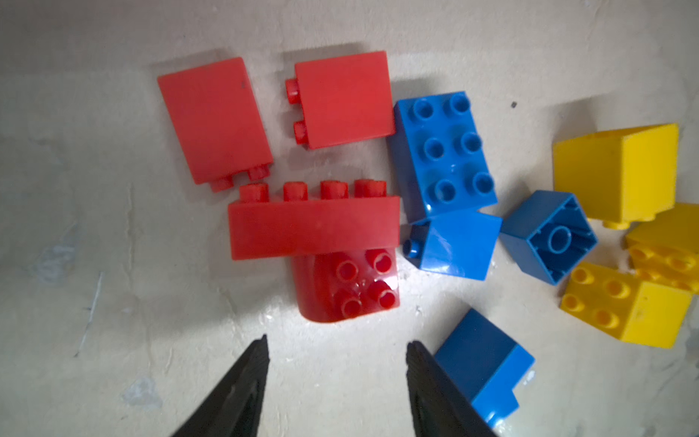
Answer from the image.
does the camera sit more than 2 inches from the surface at <570, 78>

yes

I want to know how far the surface at <115, 172> is from the camera. [inches]

4.0 inches

Could you estimate how much farther the surface at <414, 15> is from the camera than the surface at <423, 381>? [inches]

1.6 inches

What's the depth to the surface at <522, 113>? [inches]

5.5 inches

What distance separates the surface at <193, 240> from the camera? [inches]

4.5 inches

I'd like to know the distance between the surface at <414, 15> and the surface at <115, 172>. [inches]

5.9 inches

need distance the surface at <193, 240> to the surface at <522, 113>
[inches]

7.1 inches

What's the range from the camera to the surface at <54, 253>? [inches]

4.0 inches

